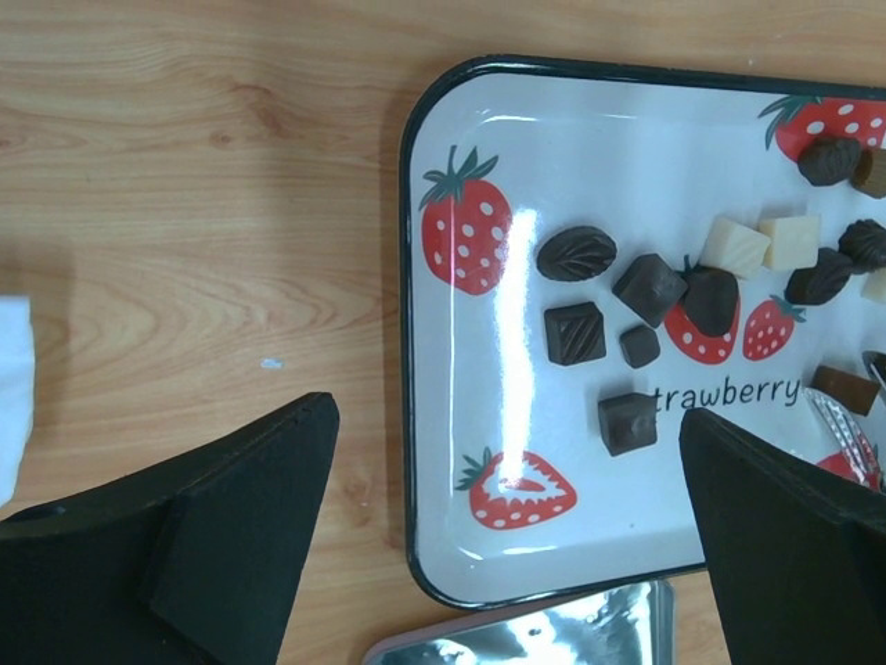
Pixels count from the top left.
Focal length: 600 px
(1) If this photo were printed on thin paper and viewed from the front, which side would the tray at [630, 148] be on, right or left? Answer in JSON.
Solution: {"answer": "right"}
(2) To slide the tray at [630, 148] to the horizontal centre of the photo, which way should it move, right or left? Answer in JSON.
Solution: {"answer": "left"}
